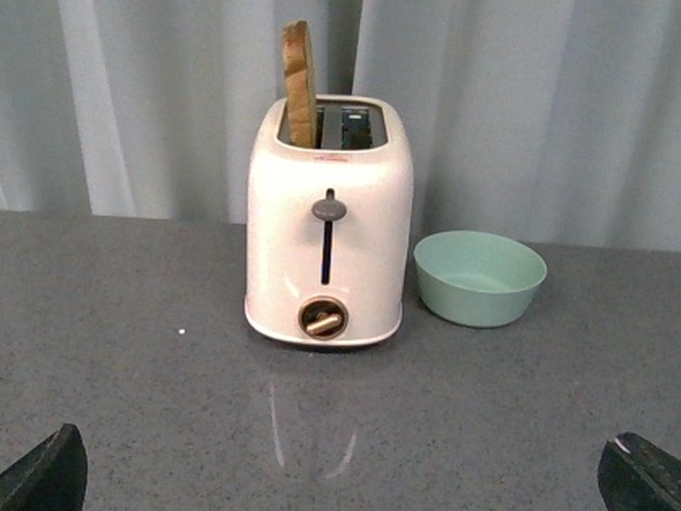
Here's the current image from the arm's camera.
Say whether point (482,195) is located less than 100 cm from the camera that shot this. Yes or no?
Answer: Yes.
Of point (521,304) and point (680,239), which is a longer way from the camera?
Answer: Point (680,239).
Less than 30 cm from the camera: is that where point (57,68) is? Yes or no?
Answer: No.
